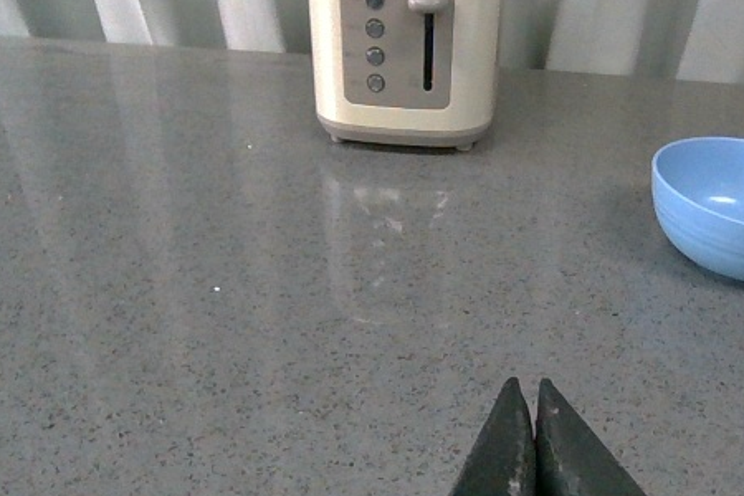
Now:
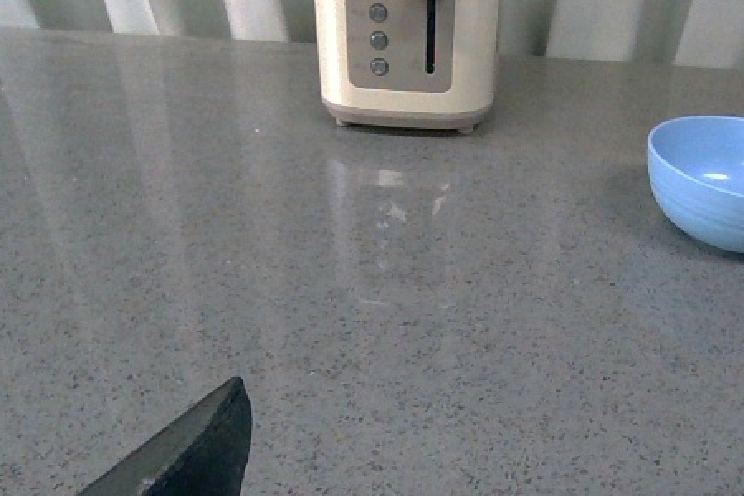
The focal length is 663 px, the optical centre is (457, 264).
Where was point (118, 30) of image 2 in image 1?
[110, 39]
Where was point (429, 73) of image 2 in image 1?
[426, 90]
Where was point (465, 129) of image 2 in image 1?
[463, 147]
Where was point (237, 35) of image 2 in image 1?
[232, 45]
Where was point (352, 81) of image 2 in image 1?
[348, 98]
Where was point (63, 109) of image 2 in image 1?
[51, 123]
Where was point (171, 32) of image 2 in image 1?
[164, 41]
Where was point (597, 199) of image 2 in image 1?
[599, 222]
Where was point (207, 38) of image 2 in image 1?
[201, 49]
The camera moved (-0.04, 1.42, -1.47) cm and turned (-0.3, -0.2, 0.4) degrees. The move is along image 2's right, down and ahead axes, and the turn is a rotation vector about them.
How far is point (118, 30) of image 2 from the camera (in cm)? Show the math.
In image 1: (110, 39)
Lens distortion: small
Corrected for the turn = (110, 39) rotated by (0.3, 0.2, -0.4) degrees = (111, 38)
Disparity in y = 38 - 30 = 8 px, too small to triangulate
Depth ≈ 82.3 cm
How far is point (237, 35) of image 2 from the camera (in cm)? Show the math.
In image 1: (232, 45)
Lens distortion: small
Corrected for the turn = (232, 45) rotated by (0.3, 0.2, -0.4) degrees = (233, 43)
Disparity in y = 43 - 35 = 8 px, too small to triangulate
Depth ≈ 81.1 cm
